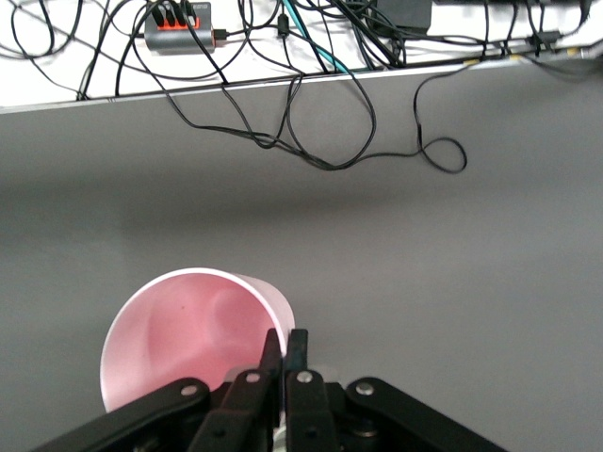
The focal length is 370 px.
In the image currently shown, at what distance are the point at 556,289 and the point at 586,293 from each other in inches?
1.96

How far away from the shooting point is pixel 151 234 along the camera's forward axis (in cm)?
52.2

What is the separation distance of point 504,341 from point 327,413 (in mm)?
563

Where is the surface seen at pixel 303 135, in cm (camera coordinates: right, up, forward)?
(-0.1, 13.6, 53.8)

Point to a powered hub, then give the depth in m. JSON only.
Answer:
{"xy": [179, 26], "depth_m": 0.515}

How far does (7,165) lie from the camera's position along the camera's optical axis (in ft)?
1.67

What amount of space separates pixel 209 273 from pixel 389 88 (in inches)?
18.77

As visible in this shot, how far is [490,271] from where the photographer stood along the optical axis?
552 millimetres

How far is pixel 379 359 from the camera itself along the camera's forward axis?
21.25 inches

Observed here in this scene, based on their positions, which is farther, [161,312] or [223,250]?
[223,250]

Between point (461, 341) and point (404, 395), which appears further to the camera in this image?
point (461, 341)

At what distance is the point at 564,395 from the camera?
557 mm

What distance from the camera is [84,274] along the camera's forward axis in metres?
0.51

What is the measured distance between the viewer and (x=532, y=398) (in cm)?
55.4

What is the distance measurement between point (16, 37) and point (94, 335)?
43.8cm

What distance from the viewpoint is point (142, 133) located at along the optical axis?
1.715ft

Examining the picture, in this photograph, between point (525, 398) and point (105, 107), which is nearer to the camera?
point (105, 107)

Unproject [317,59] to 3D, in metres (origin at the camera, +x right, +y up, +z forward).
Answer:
(0.019, 0.250, 0.542)
